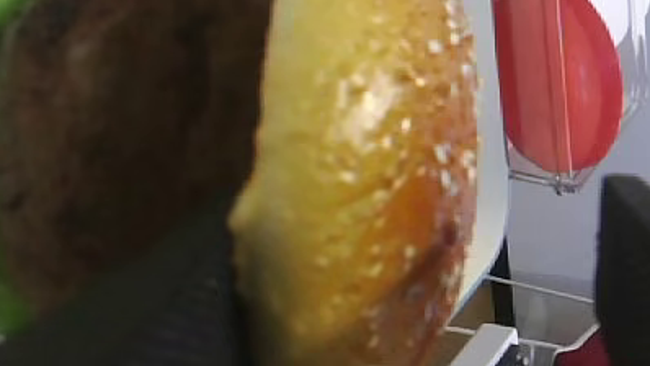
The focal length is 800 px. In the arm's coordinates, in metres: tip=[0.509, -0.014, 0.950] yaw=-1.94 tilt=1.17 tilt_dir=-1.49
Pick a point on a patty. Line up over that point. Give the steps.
Patty: pixel (133, 93)
Going straight down, the gripper lands at: (433, 265)
Offset right in the picture ≈ -0.009 m
Offset up in the picture ≈ 0.026 m
Picture right, in the arm's axes = (cos(yaw), sin(yaw)) = (cos(-1.94), sin(-1.94)) = (-0.361, -0.933)
Picture up, in the arm's axes = (-sin(yaw), cos(yaw)) = (0.933, -0.361)
Move = offset right · picture right + offset up · picture up = -0.009 · (-0.361, -0.933) + 0.026 · (0.933, -0.361) = (0.028, -0.001) m
New position = tip + move = (0.509, -0.014) + (0.028, -0.001) = (0.537, -0.015) m
Length of the move = √(0.028² + (-0.001)²) = 0.028 m
Lined up already (within 0.02 m)? 0.028 ≥ 0.02, so no
